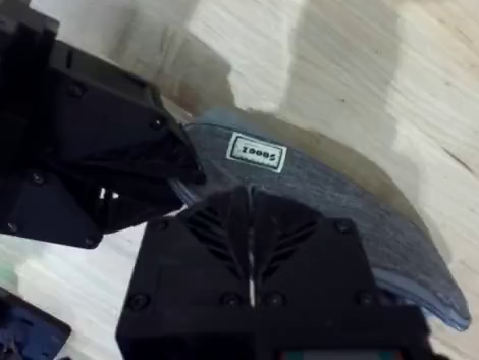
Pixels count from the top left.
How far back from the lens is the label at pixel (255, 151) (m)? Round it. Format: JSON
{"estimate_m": 0.24}
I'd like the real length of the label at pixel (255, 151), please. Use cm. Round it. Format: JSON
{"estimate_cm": 4}
